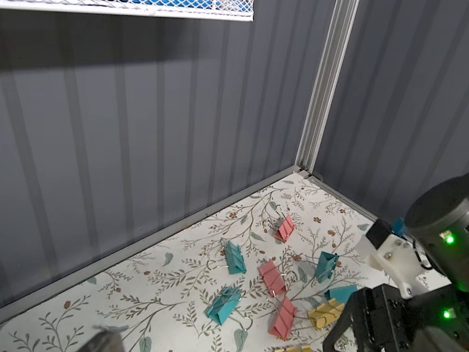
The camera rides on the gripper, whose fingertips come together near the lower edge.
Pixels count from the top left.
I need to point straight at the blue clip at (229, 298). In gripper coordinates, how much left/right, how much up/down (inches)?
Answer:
1.9 inches to the left / 10.0 inches down
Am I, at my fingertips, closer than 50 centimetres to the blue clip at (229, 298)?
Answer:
yes
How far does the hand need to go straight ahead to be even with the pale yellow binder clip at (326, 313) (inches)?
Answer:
around 9.4 inches
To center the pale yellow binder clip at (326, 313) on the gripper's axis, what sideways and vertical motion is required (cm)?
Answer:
8.8 centimetres to the right / 27.4 centimetres down
